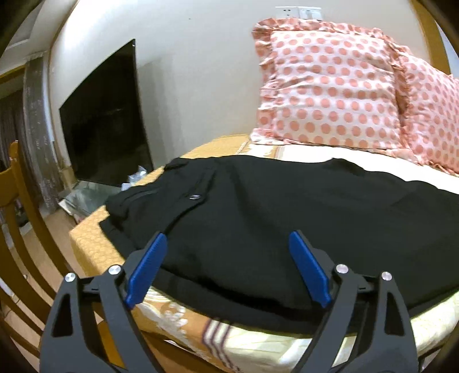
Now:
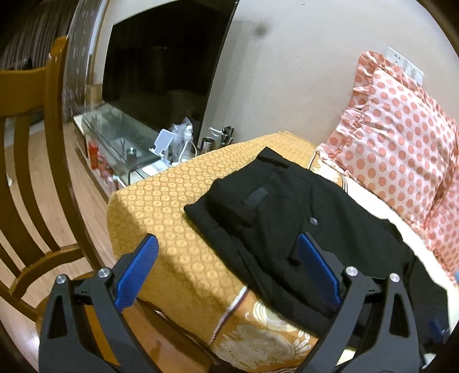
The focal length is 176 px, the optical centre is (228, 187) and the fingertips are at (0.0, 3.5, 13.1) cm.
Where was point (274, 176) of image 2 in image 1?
[172, 178]
